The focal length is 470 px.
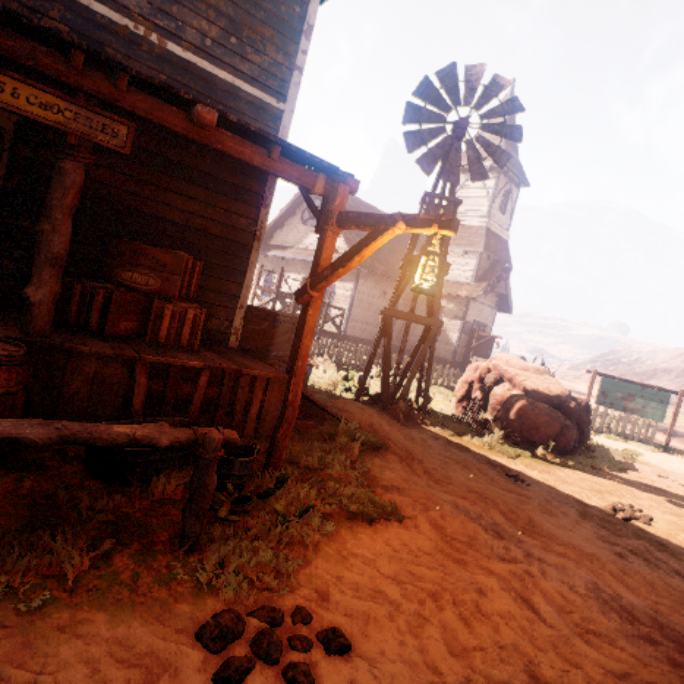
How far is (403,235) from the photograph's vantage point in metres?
35.4

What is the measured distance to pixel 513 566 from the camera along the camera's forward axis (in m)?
4.72

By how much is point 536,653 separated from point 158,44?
8004mm

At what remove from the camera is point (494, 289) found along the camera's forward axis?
29.8 m

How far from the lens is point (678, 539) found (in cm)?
707

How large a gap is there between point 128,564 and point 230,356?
380 cm

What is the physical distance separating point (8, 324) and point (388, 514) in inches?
179

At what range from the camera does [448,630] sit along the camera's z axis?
3.40 meters

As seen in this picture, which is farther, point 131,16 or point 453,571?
point 131,16

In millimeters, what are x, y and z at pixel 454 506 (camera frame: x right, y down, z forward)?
(1420, 2082, 6040)

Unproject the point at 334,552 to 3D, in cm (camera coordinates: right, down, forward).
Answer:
(-7, 181, 405)

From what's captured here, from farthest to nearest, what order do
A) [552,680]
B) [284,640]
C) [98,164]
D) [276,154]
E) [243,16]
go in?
[243,16] → [98,164] → [276,154] → [552,680] → [284,640]

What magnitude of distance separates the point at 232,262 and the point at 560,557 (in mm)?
6039

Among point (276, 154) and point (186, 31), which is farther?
point (186, 31)

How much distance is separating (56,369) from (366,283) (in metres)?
24.0

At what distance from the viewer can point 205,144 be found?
505 centimetres

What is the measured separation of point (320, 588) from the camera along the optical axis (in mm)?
3469

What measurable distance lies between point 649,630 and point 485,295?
91.3 feet

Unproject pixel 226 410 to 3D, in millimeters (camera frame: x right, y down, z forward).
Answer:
(-1565, 918, 6253)

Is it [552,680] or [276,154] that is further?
[276,154]

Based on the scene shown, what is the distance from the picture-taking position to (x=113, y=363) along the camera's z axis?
5047mm

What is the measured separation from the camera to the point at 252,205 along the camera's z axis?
761 cm

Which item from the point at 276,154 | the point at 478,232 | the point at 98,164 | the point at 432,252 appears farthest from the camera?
the point at 478,232
